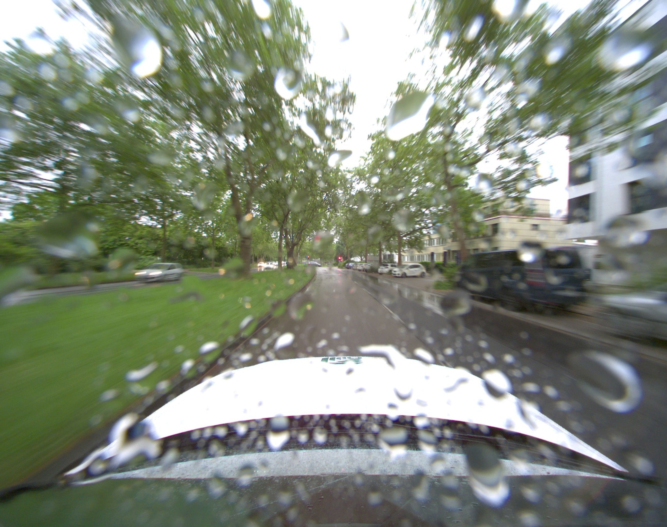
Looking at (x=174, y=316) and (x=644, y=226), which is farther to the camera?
(x=644, y=226)

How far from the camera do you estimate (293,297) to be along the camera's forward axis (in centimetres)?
1057

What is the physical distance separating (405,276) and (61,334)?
2458cm

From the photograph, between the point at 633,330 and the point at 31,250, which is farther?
the point at 31,250

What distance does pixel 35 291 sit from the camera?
13186 millimetres

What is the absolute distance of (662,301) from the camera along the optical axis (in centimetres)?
439

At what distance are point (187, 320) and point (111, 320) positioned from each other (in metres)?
1.31

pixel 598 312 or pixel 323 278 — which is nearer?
pixel 598 312

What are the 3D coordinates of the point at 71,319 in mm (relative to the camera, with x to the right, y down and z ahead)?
(-5117, 1079, 4782)

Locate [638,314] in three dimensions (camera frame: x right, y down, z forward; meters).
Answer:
(5.68, 0.97, 4.72)

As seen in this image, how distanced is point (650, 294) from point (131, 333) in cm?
912

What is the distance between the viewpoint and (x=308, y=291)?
13066mm

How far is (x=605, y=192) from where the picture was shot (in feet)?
58.3

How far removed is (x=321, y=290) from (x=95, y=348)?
10288 millimetres

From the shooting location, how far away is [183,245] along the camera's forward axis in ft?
139

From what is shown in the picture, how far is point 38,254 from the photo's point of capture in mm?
21774

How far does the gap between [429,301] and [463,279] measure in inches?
87.6

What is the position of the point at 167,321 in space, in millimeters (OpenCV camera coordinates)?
(-3153, 1082, 4613)

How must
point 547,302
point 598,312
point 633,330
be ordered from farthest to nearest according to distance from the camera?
point 547,302 > point 598,312 > point 633,330

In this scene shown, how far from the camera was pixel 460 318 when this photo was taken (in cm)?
698

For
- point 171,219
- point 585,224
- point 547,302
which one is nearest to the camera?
point 547,302

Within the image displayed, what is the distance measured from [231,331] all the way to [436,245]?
45.2 metres

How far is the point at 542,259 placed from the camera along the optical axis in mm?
7158
